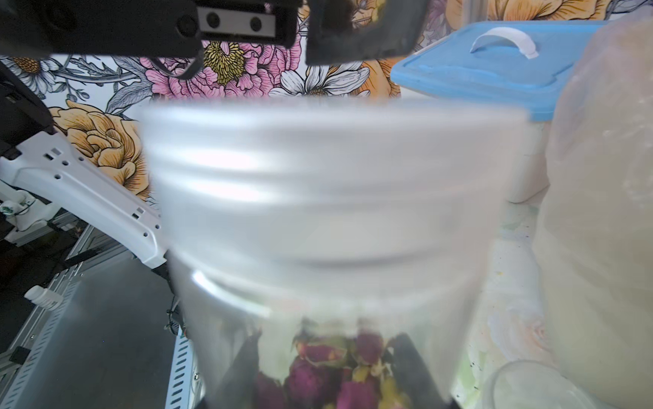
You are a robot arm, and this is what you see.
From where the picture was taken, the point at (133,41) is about 10.3 centimetres away.
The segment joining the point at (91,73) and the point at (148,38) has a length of 56.3 centimetres.
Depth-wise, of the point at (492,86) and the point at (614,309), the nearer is the point at (614,309).
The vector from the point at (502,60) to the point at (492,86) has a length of 8.4 centimetres.
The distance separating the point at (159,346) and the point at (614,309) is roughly 57.9 centimetres.
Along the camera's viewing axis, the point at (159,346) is 44.5 centimetres out.
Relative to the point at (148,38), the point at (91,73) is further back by 38.1 centimetres.
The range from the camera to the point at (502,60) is 40.5 centimetres.
